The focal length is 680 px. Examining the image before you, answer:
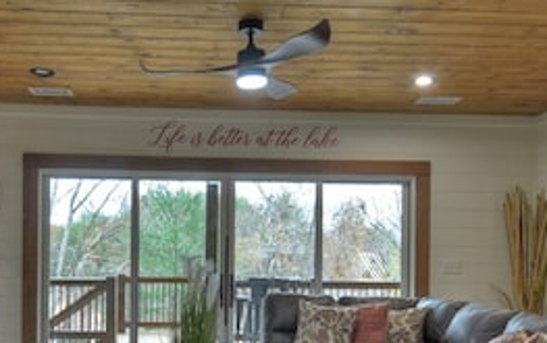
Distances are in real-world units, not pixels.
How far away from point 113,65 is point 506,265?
4.22 meters

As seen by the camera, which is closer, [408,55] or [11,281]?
[408,55]

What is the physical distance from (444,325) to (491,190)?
2.33 meters

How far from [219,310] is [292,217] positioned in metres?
1.14

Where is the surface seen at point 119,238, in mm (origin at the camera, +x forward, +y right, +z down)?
(6232, -1456, 631)

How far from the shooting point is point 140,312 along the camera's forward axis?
619 centimetres

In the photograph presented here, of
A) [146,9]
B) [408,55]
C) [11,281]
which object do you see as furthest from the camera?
[11,281]

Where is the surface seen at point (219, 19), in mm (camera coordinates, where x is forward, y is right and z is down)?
(4018, -326, -866)

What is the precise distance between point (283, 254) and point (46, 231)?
226cm

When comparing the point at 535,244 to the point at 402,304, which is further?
the point at 535,244

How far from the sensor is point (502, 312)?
171 inches

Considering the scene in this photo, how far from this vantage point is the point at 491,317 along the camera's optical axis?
14.2 ft

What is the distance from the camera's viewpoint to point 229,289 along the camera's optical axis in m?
6.35

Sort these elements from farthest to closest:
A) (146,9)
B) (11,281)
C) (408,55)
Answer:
(11,281), (408,55), (146,9)

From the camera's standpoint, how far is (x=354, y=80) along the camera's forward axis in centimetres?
542

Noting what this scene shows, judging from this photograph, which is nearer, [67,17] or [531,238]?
[67,17]

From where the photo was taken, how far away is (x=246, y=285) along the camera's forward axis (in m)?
6.40

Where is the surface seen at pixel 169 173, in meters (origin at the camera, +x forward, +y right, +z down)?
(6.29, -0.98, 0.03)

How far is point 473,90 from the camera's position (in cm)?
583

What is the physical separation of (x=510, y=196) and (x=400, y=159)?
1.13m

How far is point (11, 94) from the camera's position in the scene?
5701mm

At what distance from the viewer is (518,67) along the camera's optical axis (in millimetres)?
5161

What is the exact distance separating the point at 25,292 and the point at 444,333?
11.8ft
